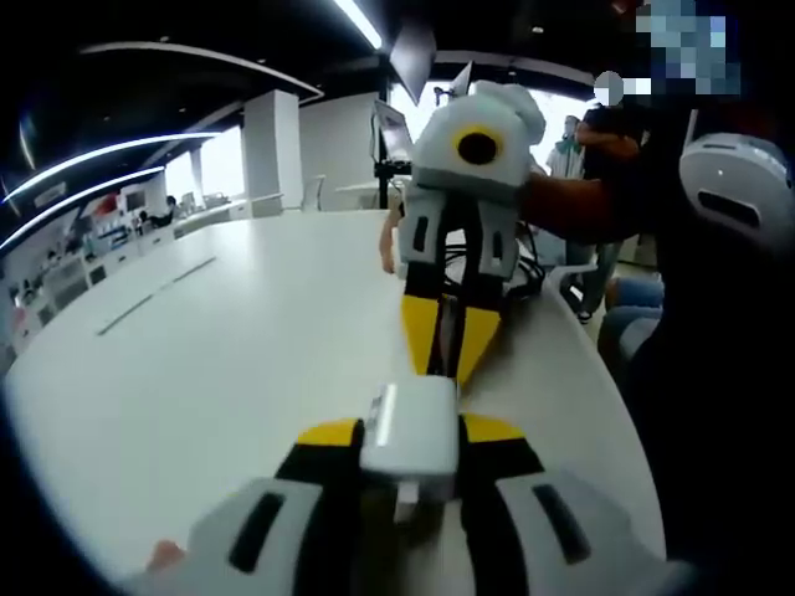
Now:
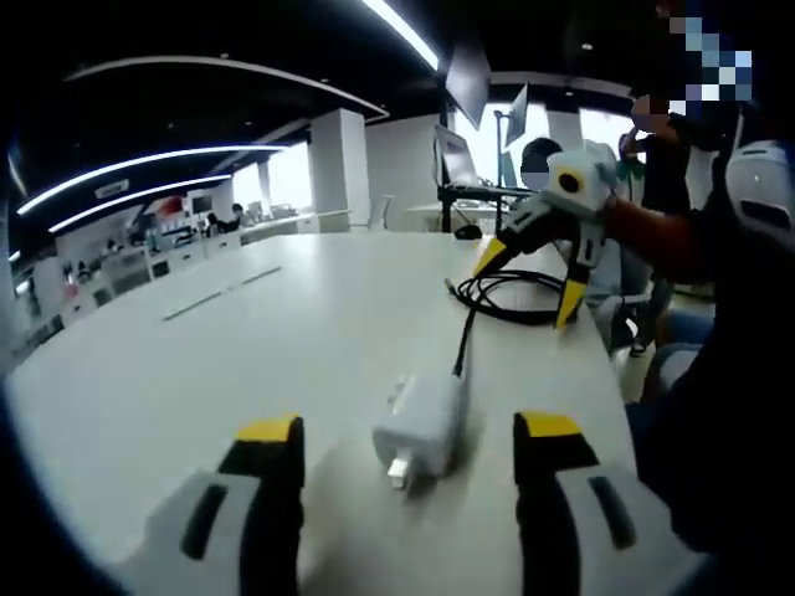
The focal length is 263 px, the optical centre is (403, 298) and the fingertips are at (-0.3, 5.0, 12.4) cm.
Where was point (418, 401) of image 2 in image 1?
[408, 421]
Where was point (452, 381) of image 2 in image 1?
[441, 385]
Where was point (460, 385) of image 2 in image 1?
[451, 387]
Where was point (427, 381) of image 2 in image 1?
[411, 393]
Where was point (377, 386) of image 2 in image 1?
[334, 388]
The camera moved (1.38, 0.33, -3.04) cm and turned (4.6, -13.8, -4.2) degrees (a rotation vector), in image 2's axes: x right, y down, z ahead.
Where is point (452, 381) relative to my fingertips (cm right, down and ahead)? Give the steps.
Same point in image 1: (441, 385)
Lens distortion: small
Without the rotation = (441, 385) rotated by (-4.6, 13.8, 4.2) degrees = (504, 421)
Shift in x = 504 - 452 = 52 px
Pixels from centre = 504 - 403 = 101 px
Depth = (focal length × move right - pixels from centre × move ahead) / shift = (263 × 1.38 - 101 × (-3.04)) / 52 = (362.94 - (-307.04)) / 52 = 669.98 / 52 = 12.9 cm
Right of the camera ≈ 2.5 cm
Down from the camera ≈ 4.3 cm
From the fingertips = (right, down, depth) - fingertips = (2.5, 4.3, 12.9) - (-0.3, 5.0, 12.4) = (2.8, -0.7, 0.5) cm
Is that point where the fingertips would close? maybe
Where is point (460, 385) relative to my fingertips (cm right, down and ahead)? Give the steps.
Same point in image 1: (451, 387)
Lens distortion: small
Without the rotation = (451, 387) rotated by (-4.6, 13.8, 4.2) degrees = (515, 425)
Shift in x = 515 - 460 = 55 px
Pixels from centre = 515 - 403 = 112 px
Depth = (focal length × move right - pixels from centre × move ahead) / shift = (263 × 1.38 - 112 × (-3.04)) / 55 = (362.94 - (-340.48)) / 55 = 703.42 / 55 = 12.8 cm
Right of the camera ≈ 2.9 cm
Down from the camera ≈ 4.5 cm
From the fingertips = (right, down, depth) - fingertips = (2.9, 4.5, 12.8) - (-0.3, 5.0, 12.4) = (3.2, -0.5, 0.4) cm
Is that point where the fingertips would close? maybe
